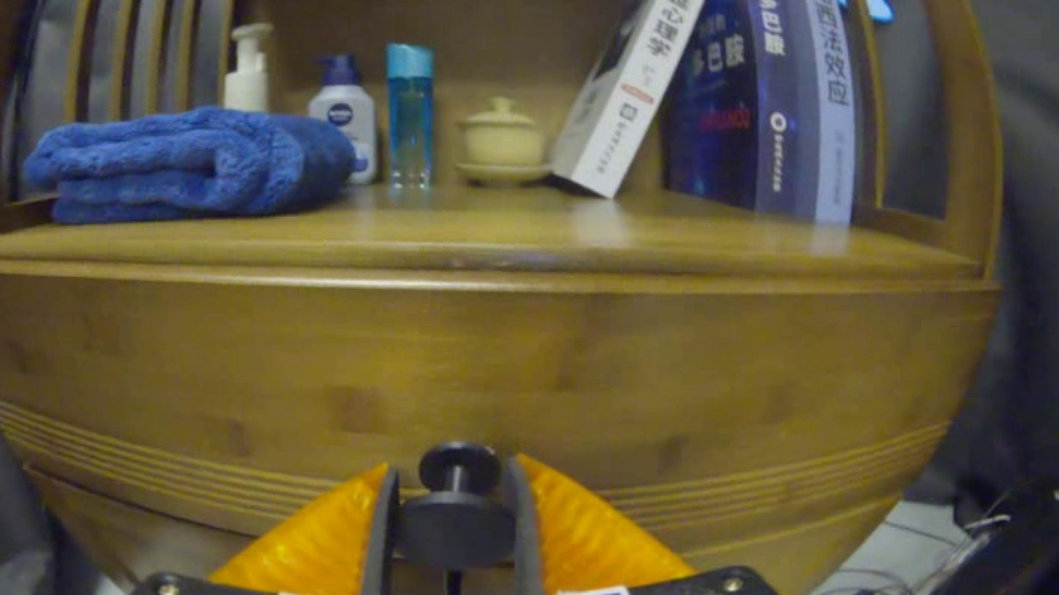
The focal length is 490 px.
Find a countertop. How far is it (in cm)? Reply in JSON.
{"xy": [474, 244], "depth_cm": 14.7}
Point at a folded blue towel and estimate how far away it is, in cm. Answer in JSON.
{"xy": [189, 165], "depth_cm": 20.0}
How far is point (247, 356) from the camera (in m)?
0.149
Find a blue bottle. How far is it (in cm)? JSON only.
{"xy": [407, 114], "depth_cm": 38.4}
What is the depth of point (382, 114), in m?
0.450
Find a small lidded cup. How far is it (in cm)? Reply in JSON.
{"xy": [504, 135], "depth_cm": 36.1}
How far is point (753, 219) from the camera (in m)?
0.240
